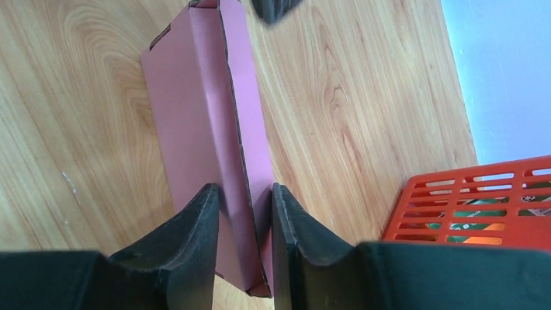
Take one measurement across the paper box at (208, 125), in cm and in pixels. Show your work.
Actual span ≈ 12.1 cm
Edges: (187, 6), (238, 287)
Apparent span = √((238 - 187)² + (287 - 6)²) = 286 px
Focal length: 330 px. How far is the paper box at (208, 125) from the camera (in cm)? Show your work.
Distance = focal length · actual span / apparent span = 330 · 12.1 / 286 = 14.0 cm
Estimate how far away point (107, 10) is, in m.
0.191
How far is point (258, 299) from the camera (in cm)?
24.8
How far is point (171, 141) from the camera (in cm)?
18.5
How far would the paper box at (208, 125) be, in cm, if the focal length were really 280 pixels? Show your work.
Distance = focal length · actual span / apparent span = 280 · 12.1 / 286 = 11.8 cm
